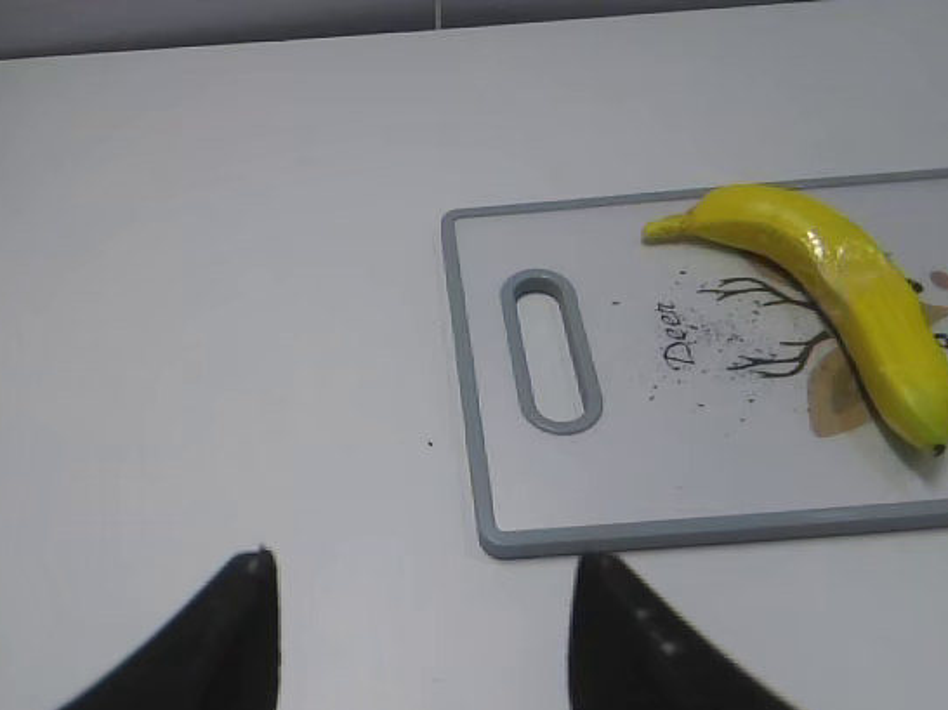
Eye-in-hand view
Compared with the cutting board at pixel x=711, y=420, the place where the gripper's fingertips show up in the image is lower.
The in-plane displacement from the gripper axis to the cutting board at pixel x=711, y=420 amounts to 139 mm right and 83 mm down.
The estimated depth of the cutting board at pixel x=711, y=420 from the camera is 406 mm.
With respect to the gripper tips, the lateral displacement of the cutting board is 139 mm right.
